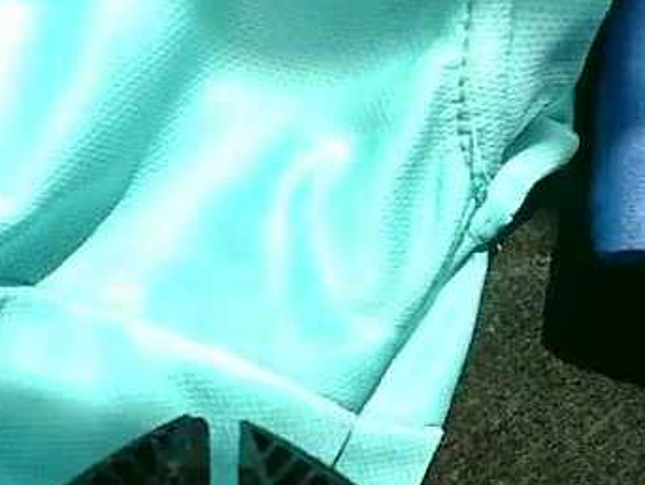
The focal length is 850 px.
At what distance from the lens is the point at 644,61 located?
18.4 cm

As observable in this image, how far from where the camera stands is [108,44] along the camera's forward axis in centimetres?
17.1

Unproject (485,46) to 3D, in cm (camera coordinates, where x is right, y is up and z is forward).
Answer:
(3.4, 4.1, 18.7)

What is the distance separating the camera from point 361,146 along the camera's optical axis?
0.585 feet

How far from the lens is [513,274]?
0.670ft

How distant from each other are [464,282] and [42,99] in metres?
0.093

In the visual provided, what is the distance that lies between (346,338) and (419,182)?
0.036m

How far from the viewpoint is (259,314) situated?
16.7 cm

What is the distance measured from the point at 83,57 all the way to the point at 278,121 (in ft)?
0.136

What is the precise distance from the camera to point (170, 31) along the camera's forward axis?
17.6 cm

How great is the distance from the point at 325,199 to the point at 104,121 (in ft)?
0.154

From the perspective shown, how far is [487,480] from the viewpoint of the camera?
197mm

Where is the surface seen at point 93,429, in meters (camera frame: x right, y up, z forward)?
(-0.042, -0.035, 0.155)

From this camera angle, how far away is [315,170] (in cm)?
17.6

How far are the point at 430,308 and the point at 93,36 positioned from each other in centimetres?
8.7

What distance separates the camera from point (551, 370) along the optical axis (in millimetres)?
203

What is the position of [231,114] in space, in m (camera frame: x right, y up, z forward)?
(-0.019, 0.027, 0.182)
